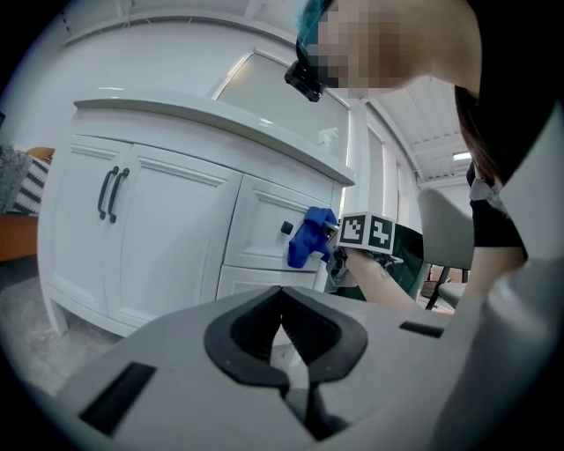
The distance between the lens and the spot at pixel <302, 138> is 13.3 inches.
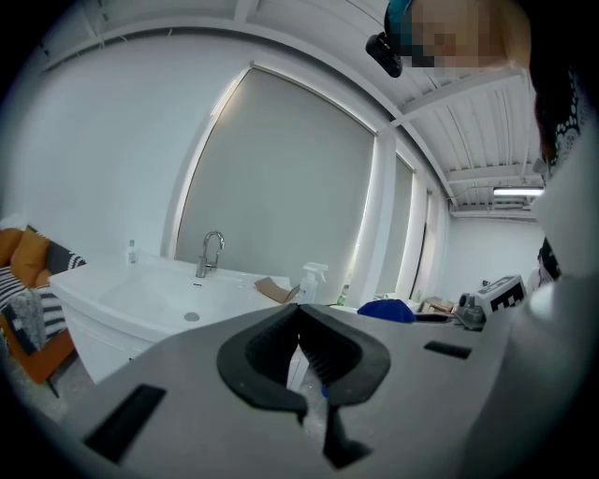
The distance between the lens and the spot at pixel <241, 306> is 21.2 inches.
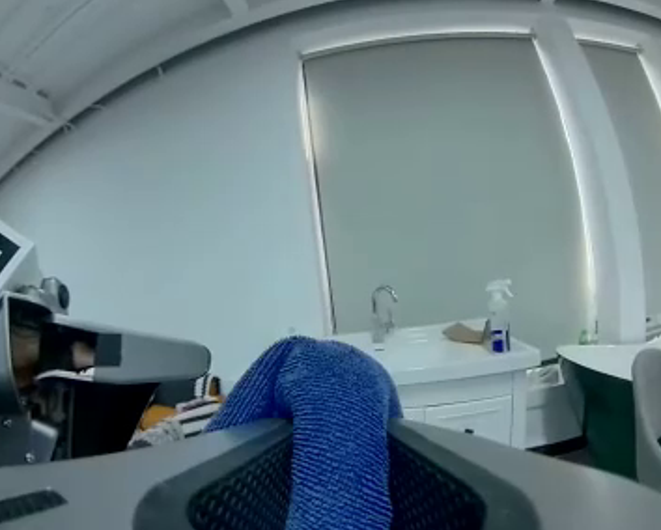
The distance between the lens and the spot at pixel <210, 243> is 60.5 inches.
